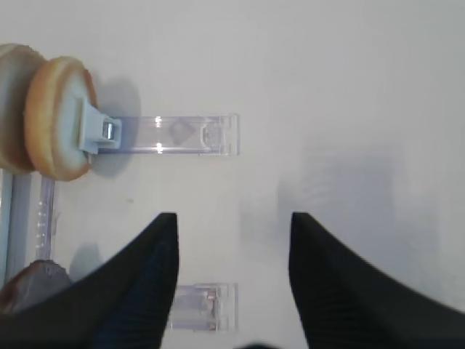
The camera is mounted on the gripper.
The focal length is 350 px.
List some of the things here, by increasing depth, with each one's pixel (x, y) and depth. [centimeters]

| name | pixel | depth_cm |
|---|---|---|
| toy bread bun | [56, 93] | 23.7 |
| toy bread bun | [19, 64] | 25.1 |

